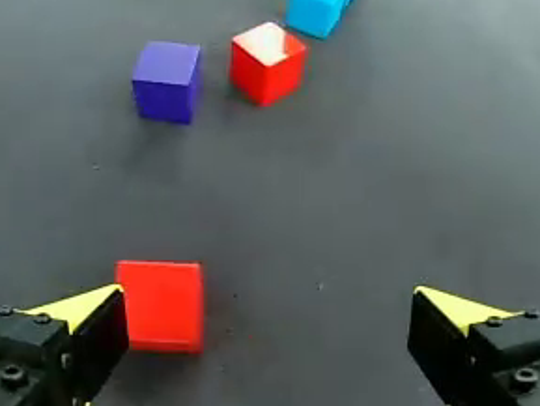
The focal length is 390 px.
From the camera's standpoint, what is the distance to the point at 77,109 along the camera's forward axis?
0.201 metres

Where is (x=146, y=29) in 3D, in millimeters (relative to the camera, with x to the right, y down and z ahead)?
(-84, -116, 238)

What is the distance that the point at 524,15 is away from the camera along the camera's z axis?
0.317m

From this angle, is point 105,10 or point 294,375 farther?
point 105,10

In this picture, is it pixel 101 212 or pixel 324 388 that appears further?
pixel 101 212

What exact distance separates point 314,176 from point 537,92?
0.214m

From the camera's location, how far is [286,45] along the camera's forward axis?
200 mm

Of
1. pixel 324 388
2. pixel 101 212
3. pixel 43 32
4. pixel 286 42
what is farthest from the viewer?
pixel 43 32

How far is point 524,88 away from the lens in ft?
0.838

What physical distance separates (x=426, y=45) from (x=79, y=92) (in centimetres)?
24.5

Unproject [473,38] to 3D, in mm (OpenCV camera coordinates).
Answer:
(173, -133, 278)

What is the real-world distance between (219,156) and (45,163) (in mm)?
94

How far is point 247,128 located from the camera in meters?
0.208

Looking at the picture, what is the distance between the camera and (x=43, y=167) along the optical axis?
18.2 cm

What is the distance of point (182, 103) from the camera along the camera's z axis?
0.191m

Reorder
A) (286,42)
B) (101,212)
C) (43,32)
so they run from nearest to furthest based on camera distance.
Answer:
(101,212) < (286,42) < (43,32)

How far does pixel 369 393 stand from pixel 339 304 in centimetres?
4.3

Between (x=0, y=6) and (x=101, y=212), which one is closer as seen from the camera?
(x=101, y=212)

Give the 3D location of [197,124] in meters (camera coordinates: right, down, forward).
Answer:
(-0.039, -0.042, 0.205)

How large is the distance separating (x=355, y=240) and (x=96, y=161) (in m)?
0.135

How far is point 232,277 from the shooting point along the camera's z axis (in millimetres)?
169

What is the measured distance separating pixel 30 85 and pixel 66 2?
0.298ft

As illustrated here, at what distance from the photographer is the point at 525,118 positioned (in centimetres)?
23.9
